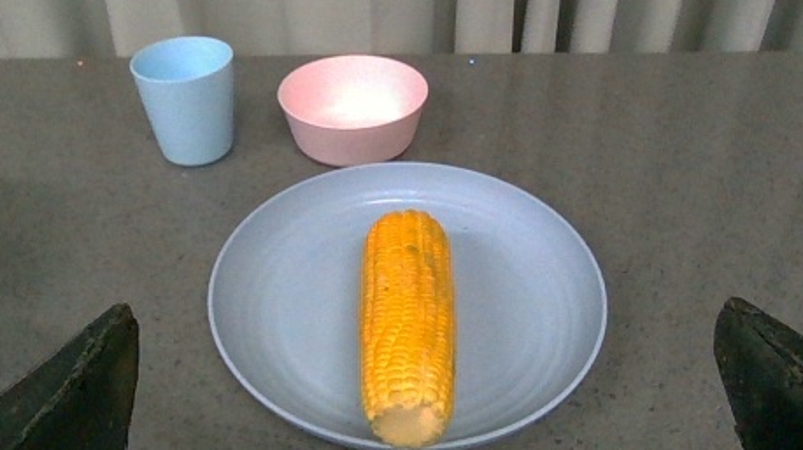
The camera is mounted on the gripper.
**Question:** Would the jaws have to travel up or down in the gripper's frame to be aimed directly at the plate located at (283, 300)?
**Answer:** Down

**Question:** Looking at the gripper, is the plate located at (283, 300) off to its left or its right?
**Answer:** Left

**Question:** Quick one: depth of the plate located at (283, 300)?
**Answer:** 418 millimetres

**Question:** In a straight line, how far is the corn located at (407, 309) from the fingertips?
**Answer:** 243 millimetres

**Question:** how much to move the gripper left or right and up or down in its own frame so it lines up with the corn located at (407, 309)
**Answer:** 11 millimetres right, 161 millimetres down

